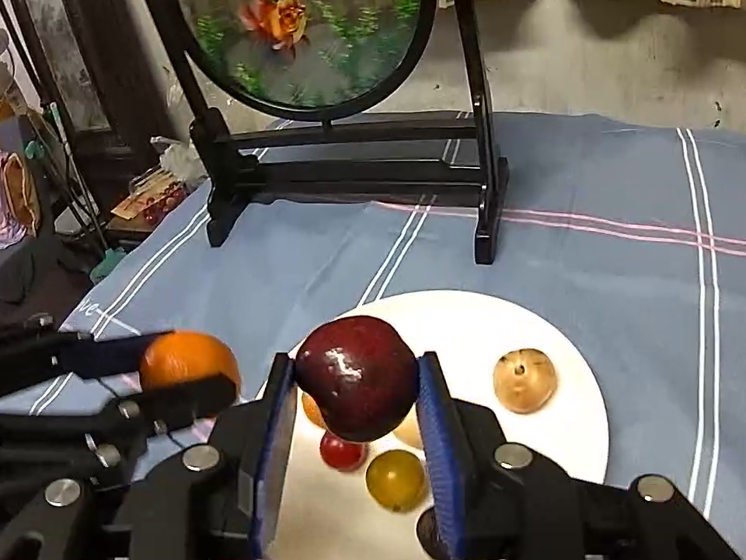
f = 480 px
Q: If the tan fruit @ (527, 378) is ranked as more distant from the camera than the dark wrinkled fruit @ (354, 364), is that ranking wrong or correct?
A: Correct.
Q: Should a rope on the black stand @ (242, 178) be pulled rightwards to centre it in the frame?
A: Yes.
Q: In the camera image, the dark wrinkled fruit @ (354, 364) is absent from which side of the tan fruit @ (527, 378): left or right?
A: Right.
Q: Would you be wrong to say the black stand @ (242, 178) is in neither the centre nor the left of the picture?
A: Yes.
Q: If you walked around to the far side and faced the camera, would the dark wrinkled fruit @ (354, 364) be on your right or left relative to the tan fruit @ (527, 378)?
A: Right.
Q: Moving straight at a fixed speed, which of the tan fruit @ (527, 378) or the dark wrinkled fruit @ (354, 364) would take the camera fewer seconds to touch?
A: The dark wrinkled fruit.
